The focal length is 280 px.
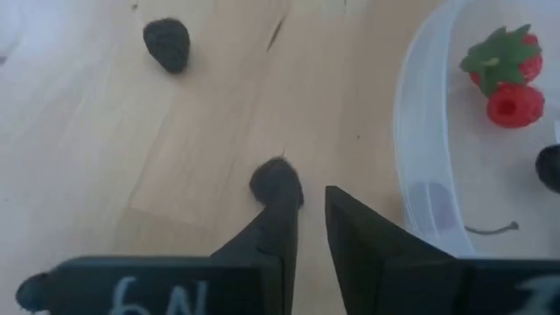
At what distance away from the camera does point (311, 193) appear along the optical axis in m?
0.146

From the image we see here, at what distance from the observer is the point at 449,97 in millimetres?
164

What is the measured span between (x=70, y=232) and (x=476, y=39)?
9.51 inches

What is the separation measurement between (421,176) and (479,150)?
0.042 meters

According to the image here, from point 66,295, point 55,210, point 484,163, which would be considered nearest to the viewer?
point 66,295

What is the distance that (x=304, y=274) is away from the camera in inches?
5.26

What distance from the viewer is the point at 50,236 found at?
0.128 meters

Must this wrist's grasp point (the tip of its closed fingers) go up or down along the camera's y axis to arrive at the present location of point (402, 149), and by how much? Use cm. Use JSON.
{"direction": "up", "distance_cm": 2.3}

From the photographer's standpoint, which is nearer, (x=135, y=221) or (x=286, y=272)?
(x=286, y=272)

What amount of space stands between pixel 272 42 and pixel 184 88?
0.060 m

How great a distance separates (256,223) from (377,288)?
0.103 ft

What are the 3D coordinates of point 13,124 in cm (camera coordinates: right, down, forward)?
(-13.6, -1.7, 14.4)

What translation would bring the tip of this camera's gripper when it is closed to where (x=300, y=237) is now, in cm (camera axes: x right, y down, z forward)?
(-0.1, 2.1, 3.0)

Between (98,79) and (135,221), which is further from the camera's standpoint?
(98,79)

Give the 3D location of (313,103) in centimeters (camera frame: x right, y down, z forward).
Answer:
(1.9, -3.1, 16.3)

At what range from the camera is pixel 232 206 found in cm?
14.1

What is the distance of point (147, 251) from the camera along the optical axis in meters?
0.130

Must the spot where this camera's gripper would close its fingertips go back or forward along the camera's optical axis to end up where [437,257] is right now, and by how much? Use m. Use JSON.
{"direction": "back", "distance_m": 0.053}

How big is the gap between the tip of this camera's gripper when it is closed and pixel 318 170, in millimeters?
44

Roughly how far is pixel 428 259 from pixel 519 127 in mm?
142

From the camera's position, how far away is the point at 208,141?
0.150 m

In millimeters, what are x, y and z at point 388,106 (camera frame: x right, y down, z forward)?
(63, -30, 166)

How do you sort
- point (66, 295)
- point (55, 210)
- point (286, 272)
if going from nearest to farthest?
point (66, 295) → point (286, 272) → point (55, 210)

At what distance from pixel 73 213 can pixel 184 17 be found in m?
0.126

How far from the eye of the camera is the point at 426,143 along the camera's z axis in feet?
0.486

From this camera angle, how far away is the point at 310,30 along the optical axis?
0.178 metres
